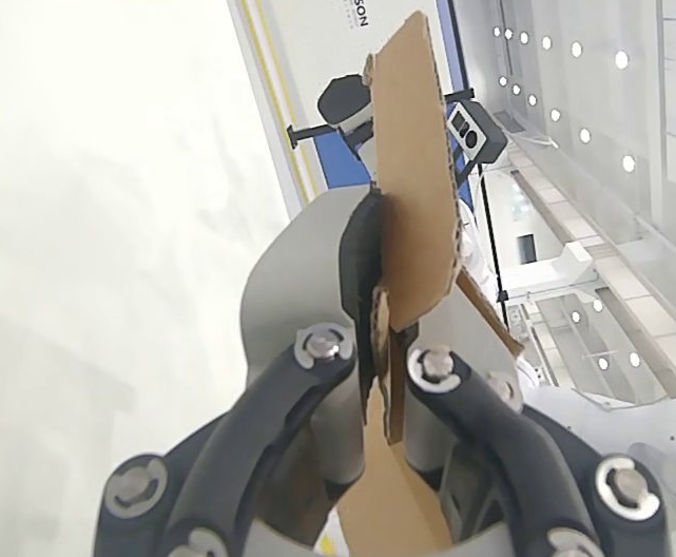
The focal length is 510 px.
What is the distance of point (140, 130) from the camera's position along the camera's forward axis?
1.353 feet

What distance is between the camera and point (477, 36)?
691.3 centimetres

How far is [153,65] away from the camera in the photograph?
1.462 feet

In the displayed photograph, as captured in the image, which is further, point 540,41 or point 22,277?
point 540,41

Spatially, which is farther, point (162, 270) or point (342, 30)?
point (342, 30)

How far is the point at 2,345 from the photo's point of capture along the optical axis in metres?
0.26

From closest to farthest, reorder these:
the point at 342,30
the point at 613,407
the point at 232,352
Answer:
the point at 232,352
the point at 613,407
the point at 342,30

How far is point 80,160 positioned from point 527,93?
8.08 m

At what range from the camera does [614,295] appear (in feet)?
20.48

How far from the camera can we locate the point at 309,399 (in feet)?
0.28

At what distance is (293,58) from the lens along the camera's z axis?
2.97 meters

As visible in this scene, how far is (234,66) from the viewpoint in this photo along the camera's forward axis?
64.9 centimetres

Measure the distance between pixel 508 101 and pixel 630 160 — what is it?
2160mm

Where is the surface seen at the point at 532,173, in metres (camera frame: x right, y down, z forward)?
(3.000, -1.614, 7.486)

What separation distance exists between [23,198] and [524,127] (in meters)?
8.16

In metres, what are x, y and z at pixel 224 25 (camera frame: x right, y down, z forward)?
(-0.148, -0.324, 0.634)

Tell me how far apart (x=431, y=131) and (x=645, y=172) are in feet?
22.98

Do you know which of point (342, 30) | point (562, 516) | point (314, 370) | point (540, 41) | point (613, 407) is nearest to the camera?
point (562, 516)

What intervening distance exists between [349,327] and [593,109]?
24.993 ft

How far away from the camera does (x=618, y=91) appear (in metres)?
5.90

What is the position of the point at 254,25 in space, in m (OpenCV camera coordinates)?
(-0.486, -1.451, 2.831)

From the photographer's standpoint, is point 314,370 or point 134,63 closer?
point 314,370

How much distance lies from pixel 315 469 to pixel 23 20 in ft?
1.09
